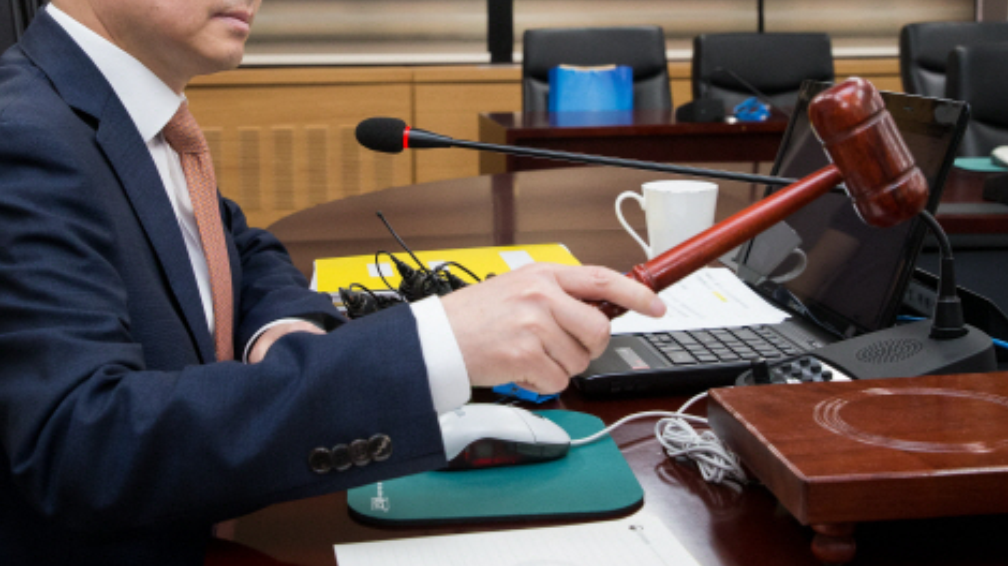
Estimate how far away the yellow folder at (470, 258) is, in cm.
157.8
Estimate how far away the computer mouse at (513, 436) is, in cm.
86.3
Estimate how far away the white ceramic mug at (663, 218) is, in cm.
154.0
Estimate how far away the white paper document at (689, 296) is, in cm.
131.2
